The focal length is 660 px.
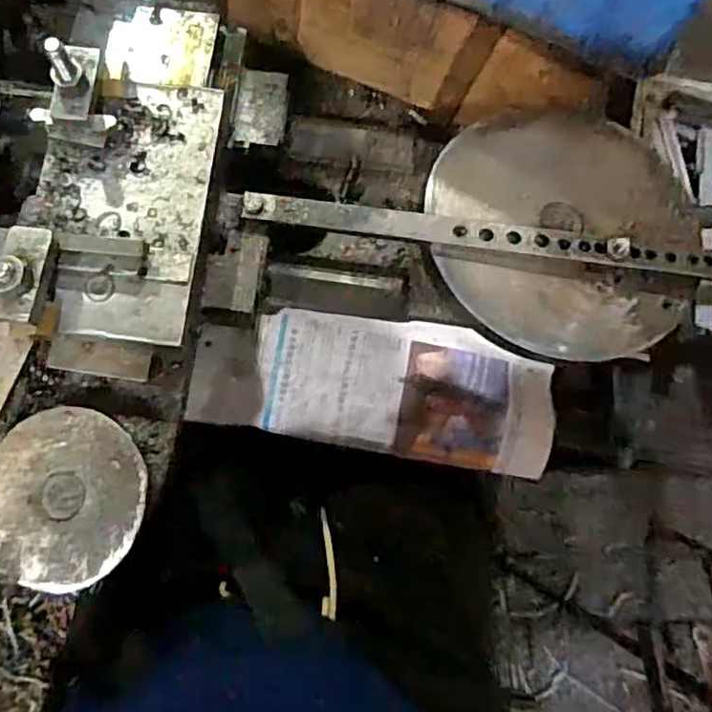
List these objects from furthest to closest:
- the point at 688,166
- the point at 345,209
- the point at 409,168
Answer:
the point at 688,166 > the point at 409,168 > the point at 345,209

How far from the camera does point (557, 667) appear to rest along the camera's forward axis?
124.0cm

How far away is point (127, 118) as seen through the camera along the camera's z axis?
1.311ft

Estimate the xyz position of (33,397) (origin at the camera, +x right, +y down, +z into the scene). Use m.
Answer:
(-0.211, 0.027, 0.417)

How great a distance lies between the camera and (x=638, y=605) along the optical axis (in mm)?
1279

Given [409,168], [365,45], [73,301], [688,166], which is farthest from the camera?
[688,166]

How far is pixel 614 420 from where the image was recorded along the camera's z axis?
62.0cm

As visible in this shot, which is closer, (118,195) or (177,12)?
(118,195)

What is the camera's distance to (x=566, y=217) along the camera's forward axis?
493 millimetres

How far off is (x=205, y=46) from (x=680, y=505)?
41.43 inches

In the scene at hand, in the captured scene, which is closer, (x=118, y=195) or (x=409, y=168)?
(x=118, y=195)

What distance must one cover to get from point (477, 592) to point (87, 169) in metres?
0.441

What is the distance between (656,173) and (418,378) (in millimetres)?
237

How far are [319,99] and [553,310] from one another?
31.1cm

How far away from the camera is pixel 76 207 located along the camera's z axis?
38.7 cm

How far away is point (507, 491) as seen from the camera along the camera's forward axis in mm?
1316

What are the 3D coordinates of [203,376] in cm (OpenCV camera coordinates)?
(-13.2, 1.4, 56.2)

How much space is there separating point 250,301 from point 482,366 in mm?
217

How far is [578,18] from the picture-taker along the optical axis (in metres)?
0.444

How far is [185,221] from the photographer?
397mm

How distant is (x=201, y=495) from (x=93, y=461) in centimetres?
20.4

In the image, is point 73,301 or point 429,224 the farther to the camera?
point 429,224

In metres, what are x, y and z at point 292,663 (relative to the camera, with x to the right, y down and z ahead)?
(-0.044, 0.177, 0.445)
